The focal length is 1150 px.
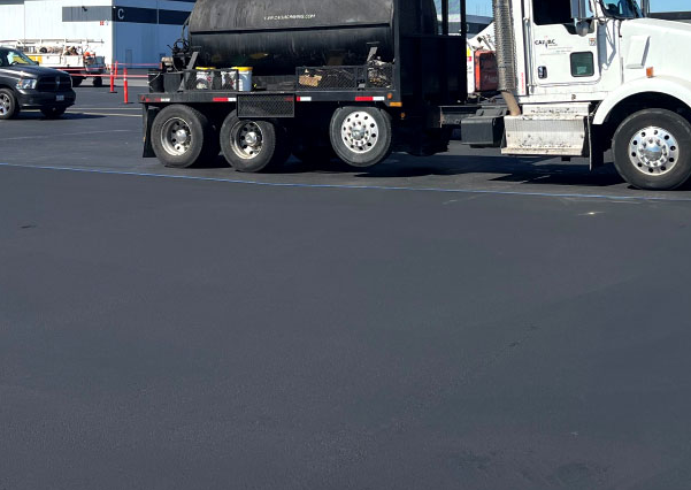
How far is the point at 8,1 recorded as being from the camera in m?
77.4

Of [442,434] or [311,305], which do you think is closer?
[442,434]

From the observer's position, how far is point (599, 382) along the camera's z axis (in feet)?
21.2

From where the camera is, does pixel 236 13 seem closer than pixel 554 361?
No

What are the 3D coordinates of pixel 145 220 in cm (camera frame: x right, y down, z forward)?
(-221, -27, 1261)

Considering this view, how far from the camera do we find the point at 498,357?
702 cm

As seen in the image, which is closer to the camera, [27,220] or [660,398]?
[660,398]

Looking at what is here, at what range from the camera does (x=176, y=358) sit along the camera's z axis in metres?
7.06

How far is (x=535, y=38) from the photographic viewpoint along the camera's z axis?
621 inches

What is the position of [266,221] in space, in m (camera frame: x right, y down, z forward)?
(-0.87, -0.26, 12.62)

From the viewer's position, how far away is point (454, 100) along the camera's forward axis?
17932 mm

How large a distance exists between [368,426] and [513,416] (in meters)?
0.75

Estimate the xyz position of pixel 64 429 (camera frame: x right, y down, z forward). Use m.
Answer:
(-1.41, 0.92, 5.75)

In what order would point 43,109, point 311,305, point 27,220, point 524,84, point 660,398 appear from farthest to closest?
point 43,109, point 524,84, point 27,220, point 311,305, point 660,398

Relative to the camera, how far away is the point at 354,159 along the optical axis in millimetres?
16978

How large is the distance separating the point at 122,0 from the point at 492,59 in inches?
2316

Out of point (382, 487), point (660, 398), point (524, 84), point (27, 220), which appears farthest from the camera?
point (524, 84)

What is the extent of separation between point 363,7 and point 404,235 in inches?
248

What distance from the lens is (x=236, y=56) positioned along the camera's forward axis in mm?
18146

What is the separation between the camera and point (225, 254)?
416 inches

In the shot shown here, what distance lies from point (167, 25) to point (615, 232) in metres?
70.7

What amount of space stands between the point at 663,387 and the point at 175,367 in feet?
9.17

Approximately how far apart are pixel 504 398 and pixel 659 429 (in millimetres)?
861
